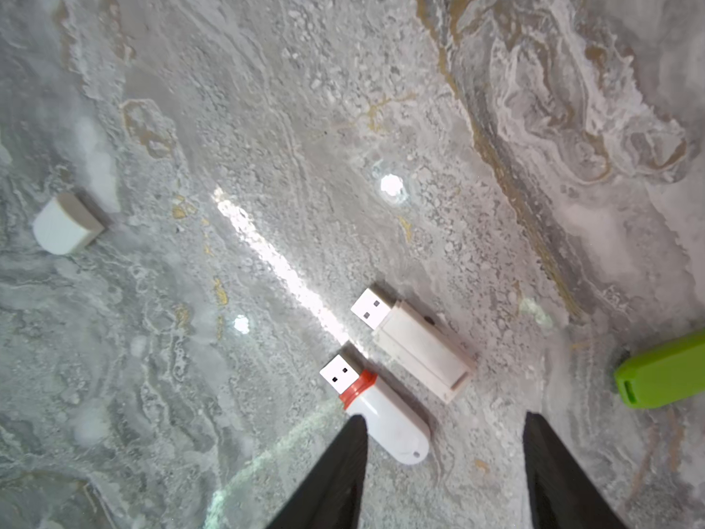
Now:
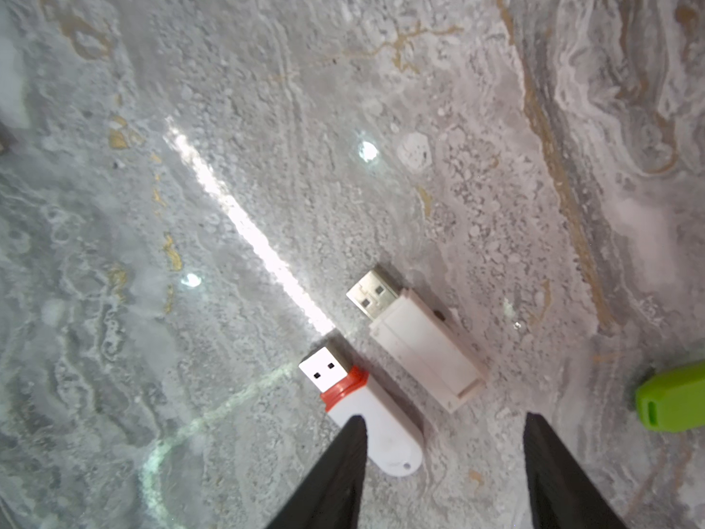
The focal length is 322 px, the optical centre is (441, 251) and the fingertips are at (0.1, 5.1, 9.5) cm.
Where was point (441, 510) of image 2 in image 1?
[455, 498]
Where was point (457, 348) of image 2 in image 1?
[446, 347]
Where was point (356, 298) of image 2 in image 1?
[359, 313]
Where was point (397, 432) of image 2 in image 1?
[404, 424]
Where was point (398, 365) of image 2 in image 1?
[401, 366]
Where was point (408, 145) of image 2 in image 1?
[387, 186]
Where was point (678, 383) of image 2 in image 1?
[648, 362]
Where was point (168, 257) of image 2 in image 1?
[217, 295]
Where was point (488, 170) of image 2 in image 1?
[453, 196]
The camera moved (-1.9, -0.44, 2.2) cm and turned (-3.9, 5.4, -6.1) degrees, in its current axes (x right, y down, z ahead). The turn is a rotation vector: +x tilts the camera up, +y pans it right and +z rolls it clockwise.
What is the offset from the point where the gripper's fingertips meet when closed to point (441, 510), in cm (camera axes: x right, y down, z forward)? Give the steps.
Same point in image 1: (455, 498)
Lens distortion: small
Corrected for the turn = (455, 498) rotated by (3.9, -5.4, 6.1) degrees = (401, 464)
Parallax in y = 464 - 510 = -46 px
Pixels from centre = 464 - 251 = 213 px
Depth = (focal length * move down - pixels from centre * move ahead) / parallax = (322 * (-0.44) - 213 * 2.2) / (-46) = (-141.68 - 468.6) / (-46) = -610.28 / (-46) = 13.3 cm
Right of the camera ≈ 0.0 cm
Down from the camera ≈ 10.0 cm
Offset = (right, down, depth) - fingertips = (0.0, 10.0, 13.3) - (0.1, 5.1, 9.5) = (-0.1, 4.9, 3.8) cm
Would closing now pinch that exact spot? no
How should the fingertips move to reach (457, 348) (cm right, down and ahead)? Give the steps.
Same point in image 1: (446, 347)
Lens distortion: small
Corrected for the turn = (446, 347) rotated by (3.9, -5.4, 6.1) degrees = (407, 322)
Parallax in x = 407 - 457 = -50 px
Pixels from centre = 407 - 441 = -34 px
Depth = (focal length * move right - pixels from centre * move ahead) / parallax = (322 * (-1.9) - (-34) * 2.2) / (-50) = (-611.8 - (-74.8)) / (-50) = -537 / (-50) = 10.7 cm
Right of the camera ≈ 0.5 cm
Down from the camera ≈ 3.0 cm
Offset = (right, down, depth) - fingertips = (0.5, 3.0, 10.7) - (0.1, 5.1, 9.5) = (0.4, -2.1, 1.2) cm
Would closing now pinch that exact spot? no
